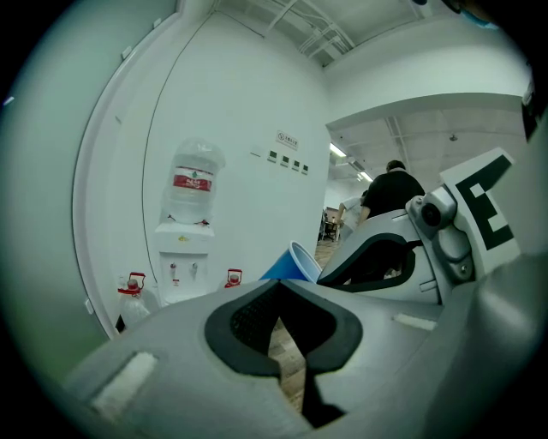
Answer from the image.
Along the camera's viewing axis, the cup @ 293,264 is 12.1 centimetres out.
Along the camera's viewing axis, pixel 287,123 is 106.6 centimetres out.
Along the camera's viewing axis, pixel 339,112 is 118.9 centimetres out.
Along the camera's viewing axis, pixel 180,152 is 51.4 centimetres out.
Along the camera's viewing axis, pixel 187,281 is 58.6 centimetres out.
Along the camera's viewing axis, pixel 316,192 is 138.2 centimetres out.
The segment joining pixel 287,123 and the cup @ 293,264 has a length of 133.2 centimetres.
